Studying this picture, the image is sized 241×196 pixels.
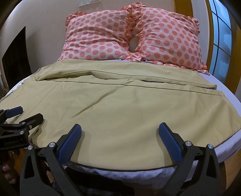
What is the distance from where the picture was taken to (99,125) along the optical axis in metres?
0.119

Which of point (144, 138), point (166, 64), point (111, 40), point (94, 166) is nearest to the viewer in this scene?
point (94, 166)

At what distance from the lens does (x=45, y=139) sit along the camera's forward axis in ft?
0.298

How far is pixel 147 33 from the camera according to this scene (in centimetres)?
37.5

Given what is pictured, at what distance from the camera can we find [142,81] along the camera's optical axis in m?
0.229

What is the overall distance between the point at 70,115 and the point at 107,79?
143 mm

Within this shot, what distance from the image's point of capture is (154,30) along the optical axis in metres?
0.343

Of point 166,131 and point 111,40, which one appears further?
point 111,40

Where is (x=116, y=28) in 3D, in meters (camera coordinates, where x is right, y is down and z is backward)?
(-0.024, -0.400, -0.423)

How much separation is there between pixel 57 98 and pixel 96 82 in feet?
0.330

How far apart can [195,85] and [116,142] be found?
0.281 metres

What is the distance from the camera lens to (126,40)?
500 mm

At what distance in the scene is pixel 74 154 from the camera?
0.081 m

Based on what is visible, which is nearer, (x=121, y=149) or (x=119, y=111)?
(x=121, y=149)

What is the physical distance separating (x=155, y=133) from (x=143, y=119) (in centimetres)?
2.9

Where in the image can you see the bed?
[230,96]

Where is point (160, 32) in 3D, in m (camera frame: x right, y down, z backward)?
(0.190, -0.314, -0.332)

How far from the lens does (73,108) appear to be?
0.145 m
